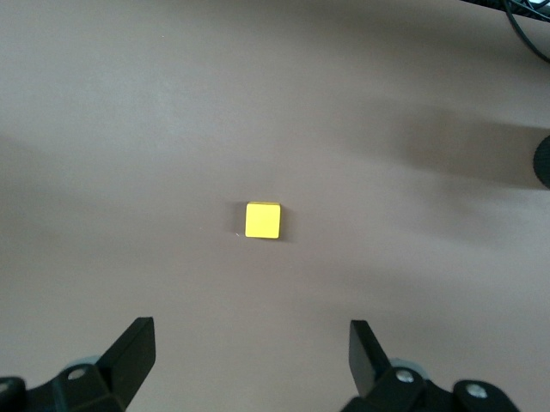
According to the wrist camera, the yellow block at pixel (262,215) sits relative to the claw's center line at thirteen millimetres up.
The forward distance from the fingertips along the gripper's axis to the yellow block at pixel (262,215) is three hundred eleven millimetres.
